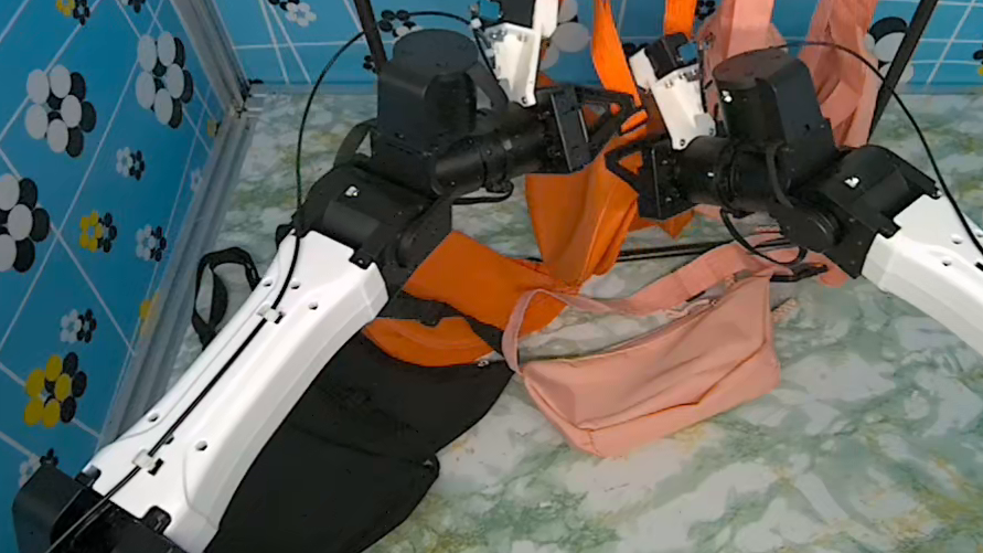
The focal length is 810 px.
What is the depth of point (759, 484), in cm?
86.7
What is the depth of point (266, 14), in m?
1.17
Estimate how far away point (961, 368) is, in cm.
94.4
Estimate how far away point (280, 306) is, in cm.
47.6
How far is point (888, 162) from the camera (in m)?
0.56
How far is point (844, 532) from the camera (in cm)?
83.3
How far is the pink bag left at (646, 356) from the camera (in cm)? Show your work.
Opposite edges: (518, 382), (774, 329)
Real span ≈ 28.7 cm
Span in pixels = √((774 − 518)² + (382 − 329)²) = 261 px
Depth = focal length × real span / span in pixels = 810 × 28.7 / 261 = 89.1 cm
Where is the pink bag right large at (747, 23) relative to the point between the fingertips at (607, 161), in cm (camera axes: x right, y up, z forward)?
13.6, 13.3, 2.4
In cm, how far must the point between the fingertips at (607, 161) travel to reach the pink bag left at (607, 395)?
27.7
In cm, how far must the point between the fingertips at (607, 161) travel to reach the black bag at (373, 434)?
40.4
